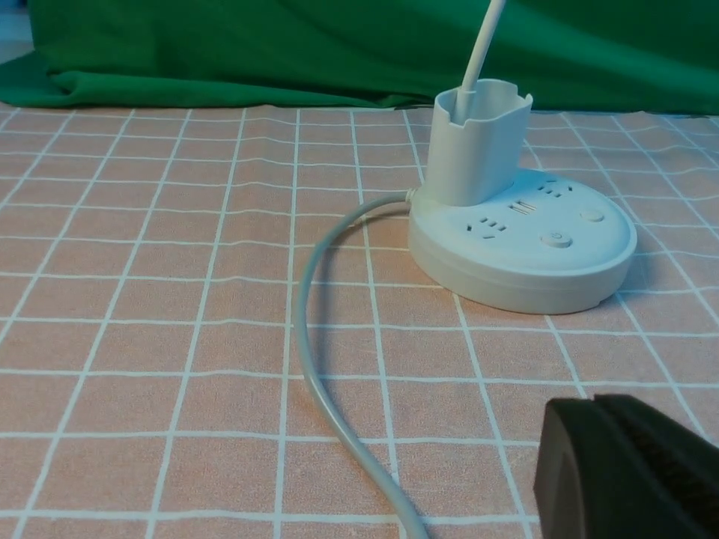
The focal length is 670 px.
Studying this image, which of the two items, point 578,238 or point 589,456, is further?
point 578,238

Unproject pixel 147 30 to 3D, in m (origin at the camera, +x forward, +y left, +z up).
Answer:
(0.599, 0.188, 0.212)

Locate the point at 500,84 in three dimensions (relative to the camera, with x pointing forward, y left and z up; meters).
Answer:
(0.431, -0.088, 0.116)

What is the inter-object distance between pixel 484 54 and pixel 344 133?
0.191 m

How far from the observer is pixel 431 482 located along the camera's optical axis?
0.281 meters

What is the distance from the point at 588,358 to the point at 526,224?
90 millimetres

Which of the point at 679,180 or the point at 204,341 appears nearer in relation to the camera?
the point at 204,341

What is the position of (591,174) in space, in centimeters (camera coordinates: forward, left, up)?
(52.8, -17.7, 7.3)

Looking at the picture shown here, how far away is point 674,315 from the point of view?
0.388 meters

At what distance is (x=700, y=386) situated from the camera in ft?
1.117

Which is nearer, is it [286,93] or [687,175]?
[687,175]

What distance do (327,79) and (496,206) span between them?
270mm

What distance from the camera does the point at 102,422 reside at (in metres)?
0.295

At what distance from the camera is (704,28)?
617mm

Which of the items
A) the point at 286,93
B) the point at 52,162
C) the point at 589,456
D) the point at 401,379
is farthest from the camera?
the point at 286,93

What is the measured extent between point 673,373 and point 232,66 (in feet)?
1.478

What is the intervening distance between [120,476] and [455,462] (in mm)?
140

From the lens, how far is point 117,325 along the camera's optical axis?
0.349 metres

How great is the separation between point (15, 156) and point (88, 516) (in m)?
0.338

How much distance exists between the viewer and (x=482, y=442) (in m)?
0.301

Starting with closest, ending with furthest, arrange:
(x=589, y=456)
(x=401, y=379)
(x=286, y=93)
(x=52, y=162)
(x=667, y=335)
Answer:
(x=589, y=456)
(x=401, y=379)
(x=667, y=335)
(x=52, y=162)
(x=286, y=93)

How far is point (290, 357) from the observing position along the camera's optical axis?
0.337 meters

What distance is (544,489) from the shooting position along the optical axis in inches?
4.55
